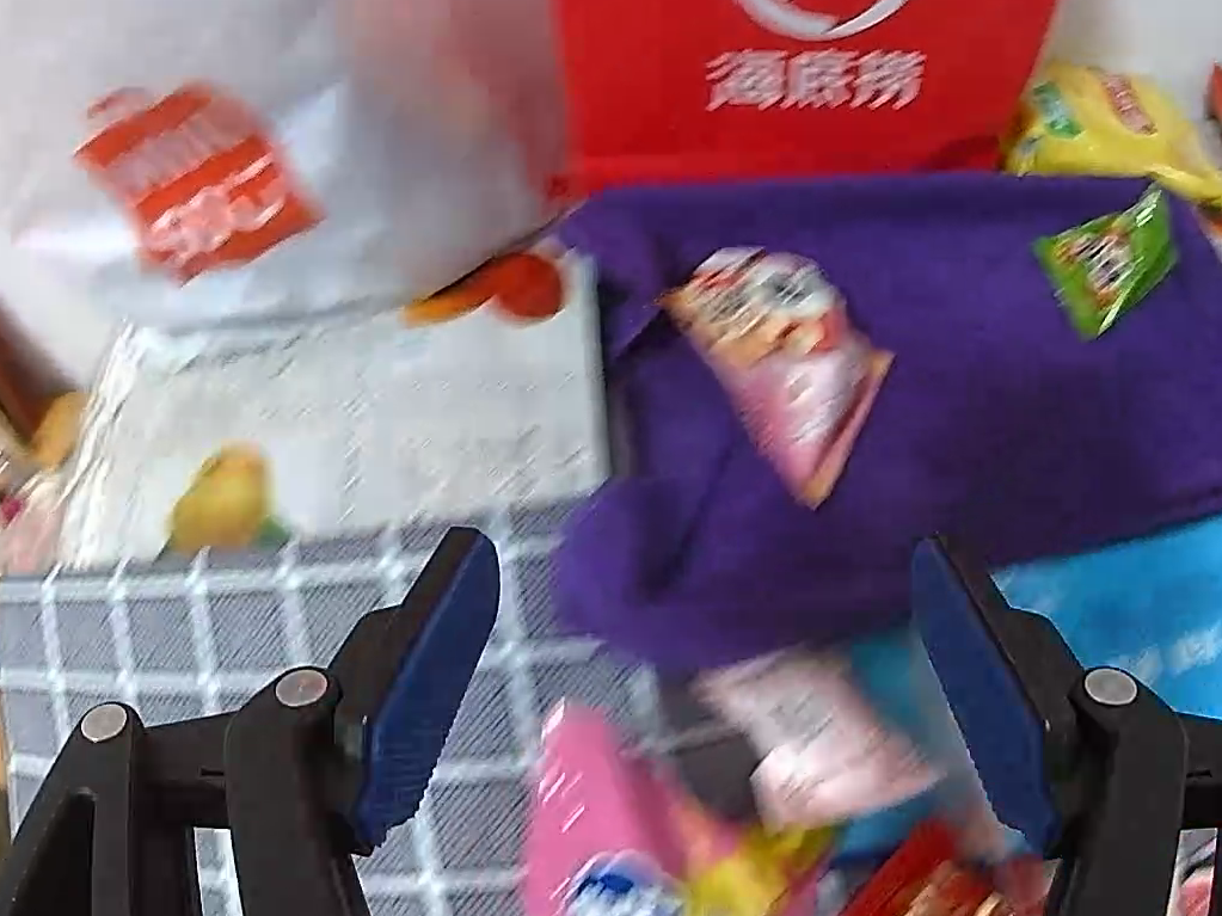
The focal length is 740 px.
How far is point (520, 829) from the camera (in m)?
0.198
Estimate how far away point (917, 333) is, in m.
0.331
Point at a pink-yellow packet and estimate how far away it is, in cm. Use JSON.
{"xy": [646, 884], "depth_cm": 14.4}
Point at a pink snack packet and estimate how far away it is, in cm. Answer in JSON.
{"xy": [788, 357], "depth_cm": 26.8}
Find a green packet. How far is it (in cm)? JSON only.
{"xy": [1105, 257], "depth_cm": 33.4}
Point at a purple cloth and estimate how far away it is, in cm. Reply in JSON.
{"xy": [957, 357], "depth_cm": 32.3}
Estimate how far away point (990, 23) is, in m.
0.293
